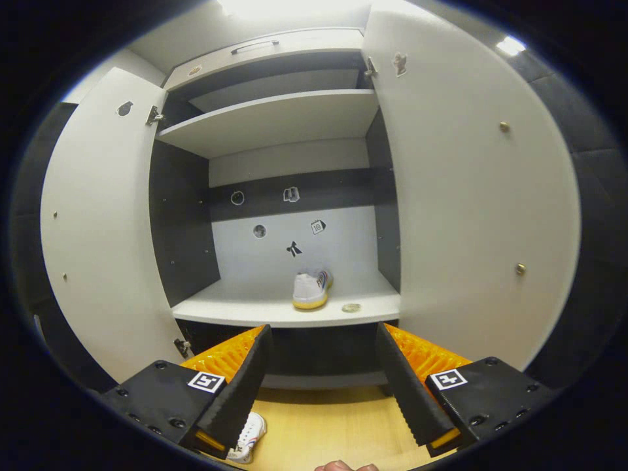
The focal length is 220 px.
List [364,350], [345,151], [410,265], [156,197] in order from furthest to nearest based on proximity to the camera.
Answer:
[345,151], [364,350], [156,197], [410,265]

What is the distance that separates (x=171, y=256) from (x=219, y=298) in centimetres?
15.9

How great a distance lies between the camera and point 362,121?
42.7 cm

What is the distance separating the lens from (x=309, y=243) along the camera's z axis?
1.931ft

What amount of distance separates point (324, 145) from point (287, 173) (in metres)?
0.143

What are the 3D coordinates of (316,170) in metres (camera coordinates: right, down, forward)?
(0.007, -0.211, 0.568)

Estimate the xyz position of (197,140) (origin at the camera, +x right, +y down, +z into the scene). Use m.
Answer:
(-0.295, -0.273, 0.414)

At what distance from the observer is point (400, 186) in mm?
291

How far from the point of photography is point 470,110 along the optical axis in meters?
0.105

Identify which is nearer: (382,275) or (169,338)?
(169,338)

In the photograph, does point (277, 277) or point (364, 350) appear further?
point (277, 277)

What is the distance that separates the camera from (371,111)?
371mm

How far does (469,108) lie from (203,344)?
67.8 centimetres

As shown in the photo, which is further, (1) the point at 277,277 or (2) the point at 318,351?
(1) the point at 277,277

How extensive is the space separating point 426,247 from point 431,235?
22mm

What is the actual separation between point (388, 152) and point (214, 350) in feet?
1.381

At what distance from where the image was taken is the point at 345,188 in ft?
1.861

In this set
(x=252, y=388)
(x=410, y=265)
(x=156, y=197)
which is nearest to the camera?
(x=252, y=388)

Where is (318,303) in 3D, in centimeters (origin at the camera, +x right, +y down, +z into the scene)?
(0.8, 13.9, 35.8)

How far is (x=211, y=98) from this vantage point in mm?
411

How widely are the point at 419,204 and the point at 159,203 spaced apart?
0.496 meters

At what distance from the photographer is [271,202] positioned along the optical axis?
23.02 inches

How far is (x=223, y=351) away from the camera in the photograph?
0.094 meters
